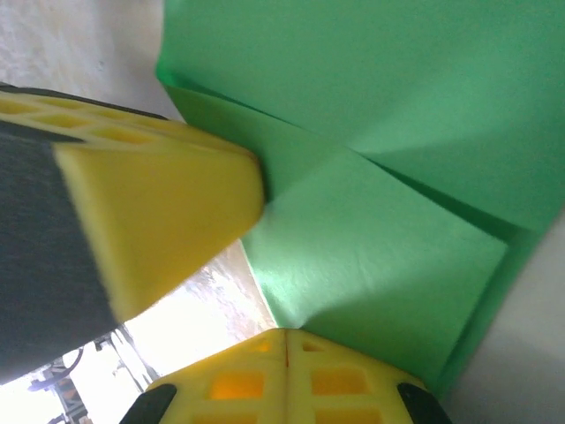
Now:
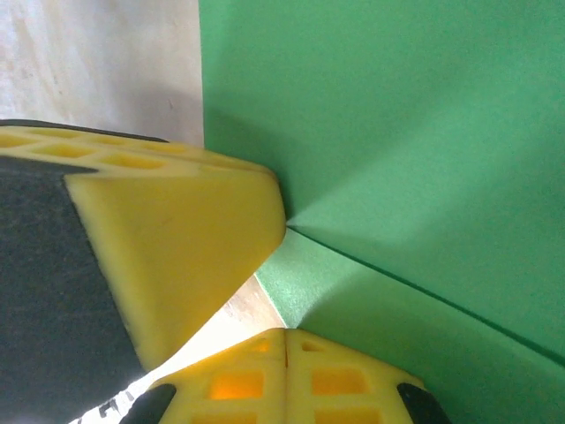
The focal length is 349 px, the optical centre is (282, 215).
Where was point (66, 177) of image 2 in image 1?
moved
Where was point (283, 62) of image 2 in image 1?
out of view
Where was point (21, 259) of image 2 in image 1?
moved
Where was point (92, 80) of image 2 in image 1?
out of view
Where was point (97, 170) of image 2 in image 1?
moved
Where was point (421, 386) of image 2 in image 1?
on the gripper
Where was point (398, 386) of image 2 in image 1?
on the gripper
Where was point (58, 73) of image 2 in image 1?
out of view
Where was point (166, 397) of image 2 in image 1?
on the gripper
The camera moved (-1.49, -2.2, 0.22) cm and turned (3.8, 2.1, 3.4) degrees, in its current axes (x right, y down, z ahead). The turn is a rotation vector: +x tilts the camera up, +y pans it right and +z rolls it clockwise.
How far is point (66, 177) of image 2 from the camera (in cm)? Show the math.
Match in image 1: it moved, so can't triangulate
Estimated depth ≈ 4.9 cm
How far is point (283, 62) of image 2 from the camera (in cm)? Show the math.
Match in image 1: out of view, so can't triangulate
Estimated depth ≈ 6.8 cm
